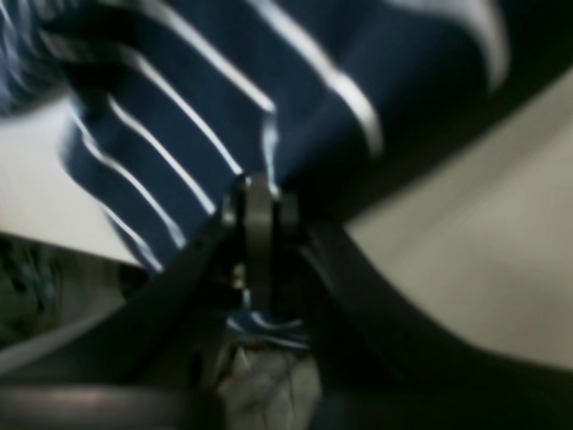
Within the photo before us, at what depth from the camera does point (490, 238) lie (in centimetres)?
10.4

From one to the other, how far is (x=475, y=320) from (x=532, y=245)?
0.096 ft

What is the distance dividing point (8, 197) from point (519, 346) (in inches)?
14.40

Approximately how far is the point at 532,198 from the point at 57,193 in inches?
10.69

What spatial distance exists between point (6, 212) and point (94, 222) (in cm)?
15.5

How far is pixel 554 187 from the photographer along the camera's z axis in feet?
0.31

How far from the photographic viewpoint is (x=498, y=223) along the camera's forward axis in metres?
0.10

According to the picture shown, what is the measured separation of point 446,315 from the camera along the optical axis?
0.11 meters

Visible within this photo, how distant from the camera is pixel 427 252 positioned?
4.47 inches

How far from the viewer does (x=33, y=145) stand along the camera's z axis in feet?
0.75

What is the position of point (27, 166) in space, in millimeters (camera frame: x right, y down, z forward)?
(-203, -38, 243)

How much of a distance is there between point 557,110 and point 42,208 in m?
0.31

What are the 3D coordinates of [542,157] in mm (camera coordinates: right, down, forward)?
(71, -16, 95)

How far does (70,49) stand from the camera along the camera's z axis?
167mm

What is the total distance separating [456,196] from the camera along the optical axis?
10.5 centimetres

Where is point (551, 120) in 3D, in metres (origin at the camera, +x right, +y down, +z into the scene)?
(0.071, -0.025, 0.091)

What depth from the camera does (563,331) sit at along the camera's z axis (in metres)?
0.10
